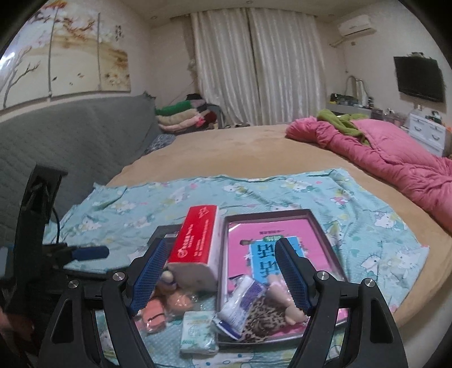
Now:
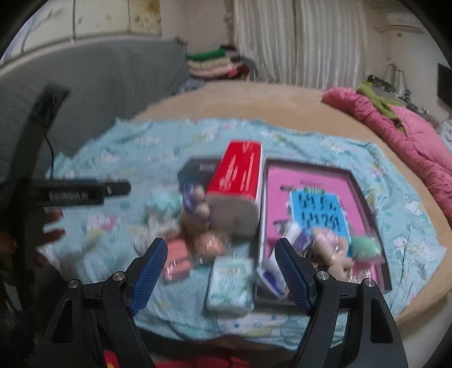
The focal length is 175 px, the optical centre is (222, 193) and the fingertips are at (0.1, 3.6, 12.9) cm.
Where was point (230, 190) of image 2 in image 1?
[186, 257]
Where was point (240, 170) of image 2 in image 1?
[196, 237]
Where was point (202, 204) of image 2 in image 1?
[165, 271]
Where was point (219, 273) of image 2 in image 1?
[188, 324]
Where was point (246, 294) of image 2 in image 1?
[210, 339]
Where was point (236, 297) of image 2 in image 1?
[201, 341]
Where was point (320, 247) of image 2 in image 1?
[276, 292]
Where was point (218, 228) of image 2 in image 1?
[183, 288]
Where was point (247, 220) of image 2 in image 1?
[206, 279]
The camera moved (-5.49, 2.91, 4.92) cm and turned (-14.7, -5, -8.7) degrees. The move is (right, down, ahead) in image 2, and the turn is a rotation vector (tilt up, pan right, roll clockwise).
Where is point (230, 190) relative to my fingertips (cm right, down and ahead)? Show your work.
Match in image 1: (186, 257)
Lens distortion: too large to triangulate
Depth ~ 23.8 cm
Right of the camera = (x - centre x) * depth / focal length = (230 - 222) * 23.8 / 175 = 1.1 cm
Down from the camera = (y - centre y) * depth / focal length = (190 - 193) * 23.8 / 175 = -0.4 cm
From the fingertips = (right, down, depth) - fingertips = (1.1, -0.4, 23.8) - (0.1, 3.6, 12.9) = (1.0, -4.0, 10.9) cm
Is that point where the fingertips would close? no
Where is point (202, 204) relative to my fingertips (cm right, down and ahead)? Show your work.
Match in image 1: (165, 271)
Lens distortion: too large to triangulate
Depth ~ 23.5 cm
Right of the camera = (x - centre x) * depth / focal length = (202 - 222) * 23.5 / 175 = -2.7 cm
Down from the camera = (y - centre y) * depth / focal length = (204 - 193) * 23.5 / 175 = 1.5 cm
From the fingertips = (right, down, depth) - fingertips = (-2.7, 1.5, 23.5) - (0.1, 3.6, 12.9) = (-2.8, -2.1, 10.6) cm
Is that point where the fingertips would close? no
